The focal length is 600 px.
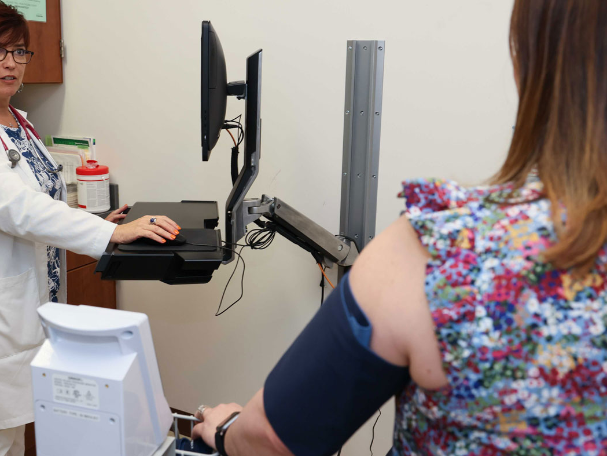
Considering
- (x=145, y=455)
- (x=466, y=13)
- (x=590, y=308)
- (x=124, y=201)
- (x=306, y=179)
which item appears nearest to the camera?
(x=590, y=308)

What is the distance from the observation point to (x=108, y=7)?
2.31 meters

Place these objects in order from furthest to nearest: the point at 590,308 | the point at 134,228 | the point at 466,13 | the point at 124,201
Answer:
the point at 124,201, the point at 466,13, the point at 134,228, the point at 590,308

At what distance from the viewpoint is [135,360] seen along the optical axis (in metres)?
0.80

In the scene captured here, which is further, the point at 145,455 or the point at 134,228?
the point at 134,228

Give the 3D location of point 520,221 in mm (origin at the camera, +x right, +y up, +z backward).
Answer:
(203, 7, -572)

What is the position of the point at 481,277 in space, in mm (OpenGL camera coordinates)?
(164, -45, -564)

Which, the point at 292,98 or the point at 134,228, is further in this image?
the point at 292,98

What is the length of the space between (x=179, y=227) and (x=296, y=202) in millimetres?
682

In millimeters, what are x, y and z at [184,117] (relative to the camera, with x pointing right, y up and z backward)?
(-447, 414, -2255)

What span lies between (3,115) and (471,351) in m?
1.66

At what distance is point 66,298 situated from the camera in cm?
202

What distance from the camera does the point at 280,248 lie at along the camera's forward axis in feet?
7.26

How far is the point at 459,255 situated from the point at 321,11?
1.55m

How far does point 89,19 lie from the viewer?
7.74 feet

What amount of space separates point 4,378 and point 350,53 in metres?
1.34

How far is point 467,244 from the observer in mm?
577

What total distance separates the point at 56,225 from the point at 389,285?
1.21 metres

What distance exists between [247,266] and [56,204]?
0.86 m

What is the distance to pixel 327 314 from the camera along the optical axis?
0.64 m

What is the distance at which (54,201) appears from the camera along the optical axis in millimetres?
1579

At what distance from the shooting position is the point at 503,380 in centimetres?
57

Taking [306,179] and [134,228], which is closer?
[134,228]
